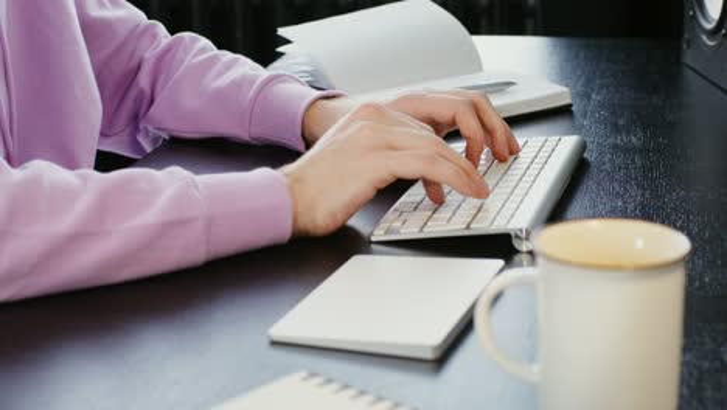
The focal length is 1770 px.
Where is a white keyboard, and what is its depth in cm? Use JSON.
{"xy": [504, 202], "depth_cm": 151.3}
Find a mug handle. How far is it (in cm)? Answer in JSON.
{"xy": [486, 323], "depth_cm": 113.0}
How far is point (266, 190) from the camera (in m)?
1.487
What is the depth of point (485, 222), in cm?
146.2
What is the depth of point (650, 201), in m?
1.563
